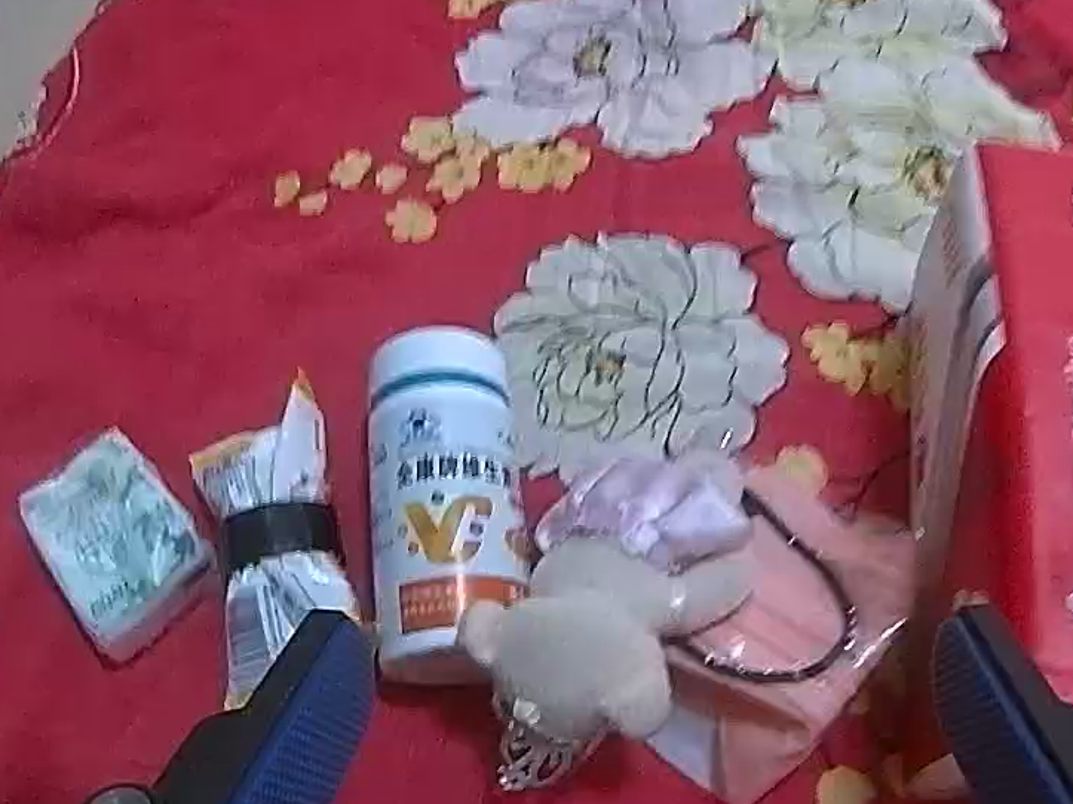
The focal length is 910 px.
Prompt: Is the white pill bottle narrow enough for fingers limited to a 3 in opening?
Response: Yes

Prompt: Across the image, toward the pink mask packet at (788, 659), which way does the beige plush toy need to go? Left or right?
Response: Right

Prompt: Horizontally speaking, does the banded snack packet at (266, 528) need to move left or right to be in the middle of the image?
Response: Right

Prompt: If the robot picked up the pink scrunchie, would it need to carry it left or right to reach the small tissue pack?
Response: Left

Prompt: To head to the pink mask packet at (788, 659), should the banded snack packet at (266, 528) move down or up in the image?
Response: Down

Prompt: Where is the white pill bottle relative to the pink scrunchie in the image, left or right?
Response: Left

Prompt: Relative to the small tissue pack, is the pink mask packet at (788, 659) up or down in the image?
Response: Down

